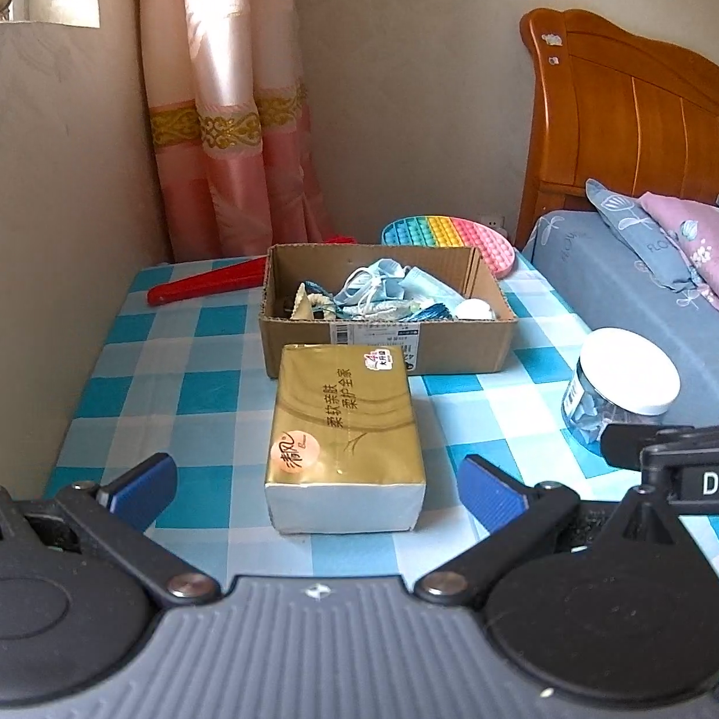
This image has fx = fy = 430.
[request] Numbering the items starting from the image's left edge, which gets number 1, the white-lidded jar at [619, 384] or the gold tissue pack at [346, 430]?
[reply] The gold tissue pack
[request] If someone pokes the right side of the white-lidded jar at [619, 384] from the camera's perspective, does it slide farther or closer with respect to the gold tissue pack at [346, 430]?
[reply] Closer
